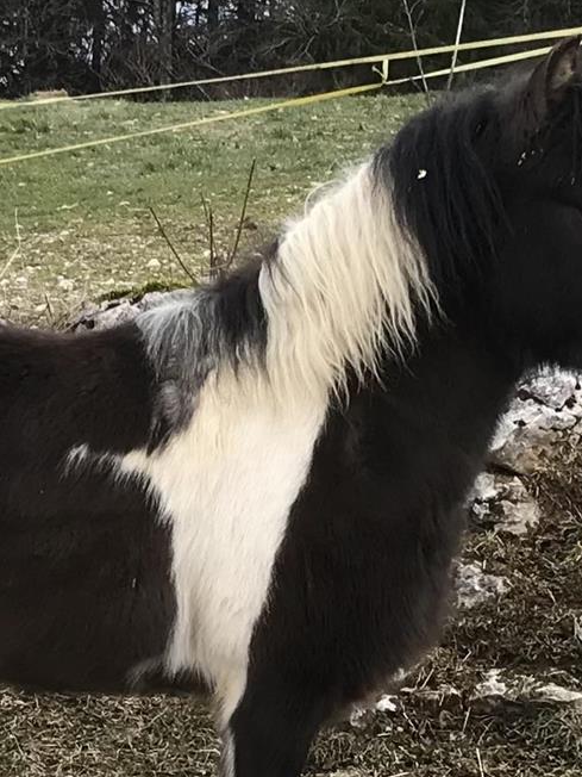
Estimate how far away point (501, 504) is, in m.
4.203
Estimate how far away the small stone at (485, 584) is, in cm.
399.8
